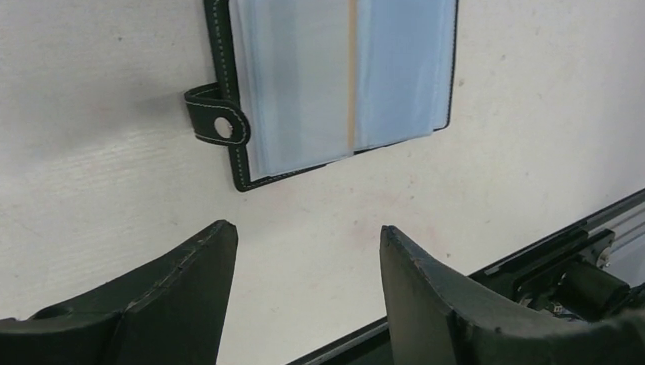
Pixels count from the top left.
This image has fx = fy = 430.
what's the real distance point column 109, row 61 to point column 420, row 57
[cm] Looks like 16.9 cm.
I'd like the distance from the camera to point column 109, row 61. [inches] Roughly 7.2 in from the viewpoint.
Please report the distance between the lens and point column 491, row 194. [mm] About 382 mm.
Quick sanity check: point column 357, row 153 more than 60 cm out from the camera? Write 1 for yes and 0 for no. 0
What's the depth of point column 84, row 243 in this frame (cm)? Estimated at 20.9 cm.
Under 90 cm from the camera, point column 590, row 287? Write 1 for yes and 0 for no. 1
